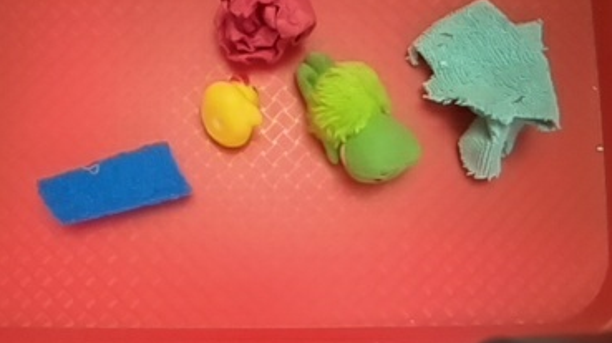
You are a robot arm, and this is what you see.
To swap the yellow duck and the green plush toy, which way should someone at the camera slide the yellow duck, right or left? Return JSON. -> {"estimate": "right"}
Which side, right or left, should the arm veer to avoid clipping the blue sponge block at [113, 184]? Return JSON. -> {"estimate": "right"}
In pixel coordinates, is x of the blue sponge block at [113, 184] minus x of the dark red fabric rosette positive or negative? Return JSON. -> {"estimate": "negative"}
